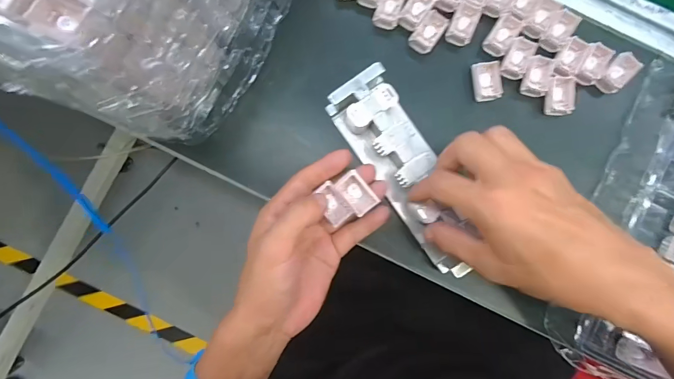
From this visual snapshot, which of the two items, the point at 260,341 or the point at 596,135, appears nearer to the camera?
the point at 260,341

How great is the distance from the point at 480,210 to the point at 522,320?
18.3 cm

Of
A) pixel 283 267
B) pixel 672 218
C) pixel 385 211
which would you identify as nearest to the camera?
pixel 283 267

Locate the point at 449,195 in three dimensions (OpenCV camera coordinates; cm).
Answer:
(7.5, 0.4, 23.9)

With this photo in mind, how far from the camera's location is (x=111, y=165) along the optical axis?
0.940 metres

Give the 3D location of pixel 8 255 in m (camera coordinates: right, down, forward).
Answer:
(-1.039, 0.208, 1.129)

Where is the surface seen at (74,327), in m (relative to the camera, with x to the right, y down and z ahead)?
(-0.918, 0.482, 1.250)

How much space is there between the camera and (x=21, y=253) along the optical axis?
1150 millimetres

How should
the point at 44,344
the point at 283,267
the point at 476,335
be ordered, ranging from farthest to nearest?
the point at 44,344 > the point at 476,335 > the point at 283,267

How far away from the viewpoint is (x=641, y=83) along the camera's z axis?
0.343 metres

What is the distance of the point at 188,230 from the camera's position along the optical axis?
110.6cm

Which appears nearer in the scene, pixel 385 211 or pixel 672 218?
pixel 385 211

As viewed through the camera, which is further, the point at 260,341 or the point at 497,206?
the point at 260,341

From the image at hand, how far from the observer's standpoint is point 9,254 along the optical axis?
1.134 m

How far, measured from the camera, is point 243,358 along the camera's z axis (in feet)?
0.877

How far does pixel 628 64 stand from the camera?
1.113 feet

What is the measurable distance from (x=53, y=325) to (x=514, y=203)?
144.2 centimetres

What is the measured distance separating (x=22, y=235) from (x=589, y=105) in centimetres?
151.4

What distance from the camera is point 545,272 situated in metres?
0.215

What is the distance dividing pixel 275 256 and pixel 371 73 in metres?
0.171

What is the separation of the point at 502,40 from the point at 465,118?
81mm

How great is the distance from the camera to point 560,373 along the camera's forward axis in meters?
0.449

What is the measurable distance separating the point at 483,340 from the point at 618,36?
34.7 cm
